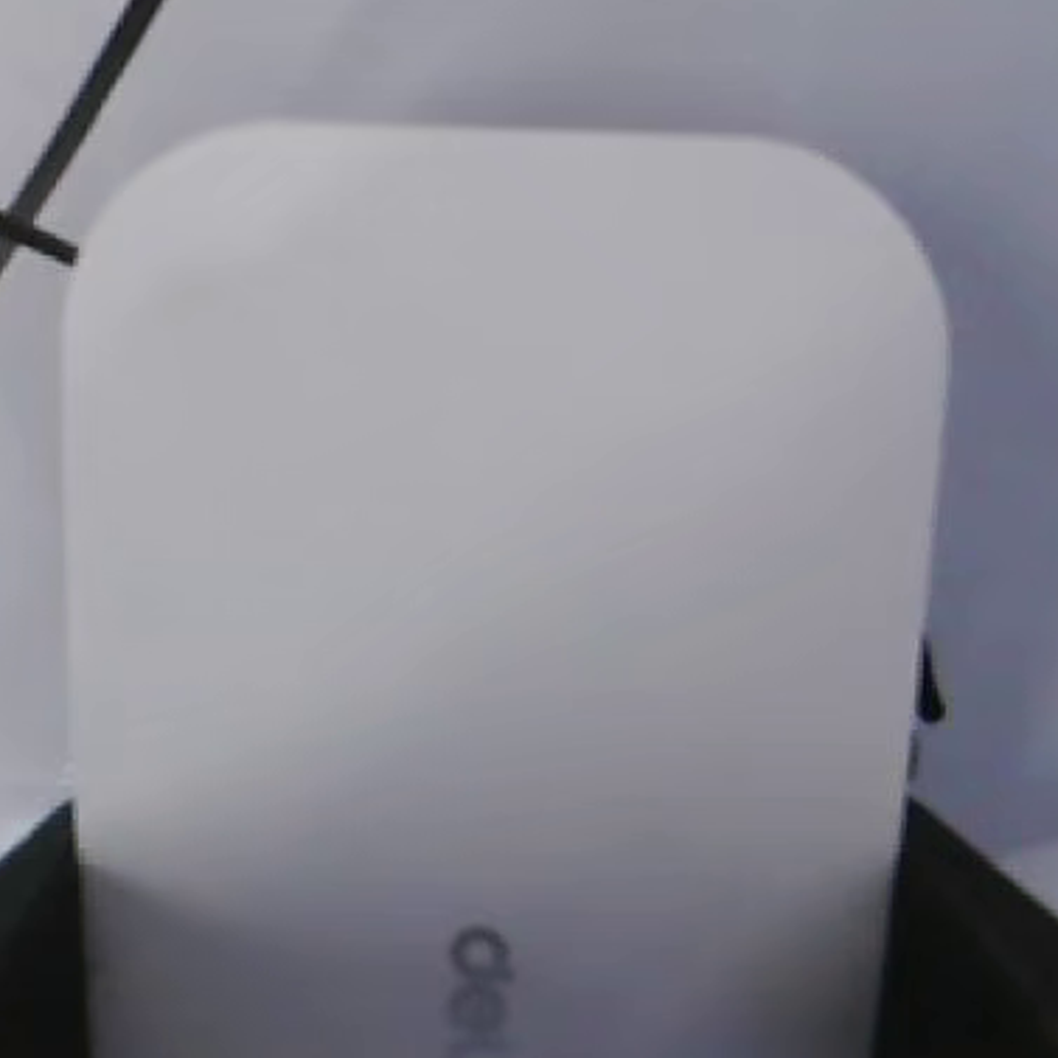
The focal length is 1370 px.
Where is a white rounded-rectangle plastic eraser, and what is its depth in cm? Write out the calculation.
Pixel: (503, 458)
Edge pixels: (74, 719), (910, 719)
Apparent size = 910 - 74 = 836 px
Real size: about 6.3 cm
Depth = focal length * real size / apparent size = 1370 * 6.3 / 836 = 10.3 cm
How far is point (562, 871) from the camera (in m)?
0.106
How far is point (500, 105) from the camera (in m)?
0.123
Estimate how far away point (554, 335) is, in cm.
9.9
